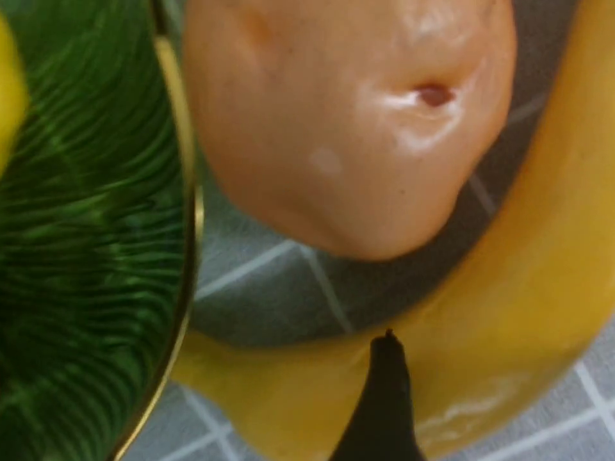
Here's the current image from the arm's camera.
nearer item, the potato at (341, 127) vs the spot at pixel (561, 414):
potato at (341, 127)
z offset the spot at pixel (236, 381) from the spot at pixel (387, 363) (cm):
5.7
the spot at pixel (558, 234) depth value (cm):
12.8
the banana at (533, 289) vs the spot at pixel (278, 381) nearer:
banana at (533, 289)
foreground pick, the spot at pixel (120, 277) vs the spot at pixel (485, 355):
spot at pixel (485, 355)
